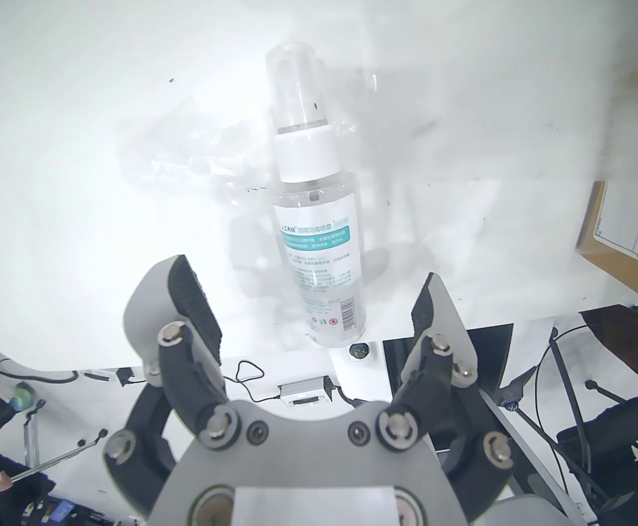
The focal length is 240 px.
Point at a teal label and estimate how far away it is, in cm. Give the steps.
Location: (320, 241)
Opposite edges: (284, 242), (349, 236)
Apparent size = √((349 - 284)² + (242 - 236)²) = 65 px
Actual size ≈ 3.0 cm
Depth = focal length × actual size / apparent size = 240 × 3.0 / 65 = 11.1 cm
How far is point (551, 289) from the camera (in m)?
0.16
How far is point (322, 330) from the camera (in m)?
0.13
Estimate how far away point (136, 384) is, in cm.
123.5
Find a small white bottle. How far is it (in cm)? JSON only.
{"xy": [315, 203], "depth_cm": 9.9}
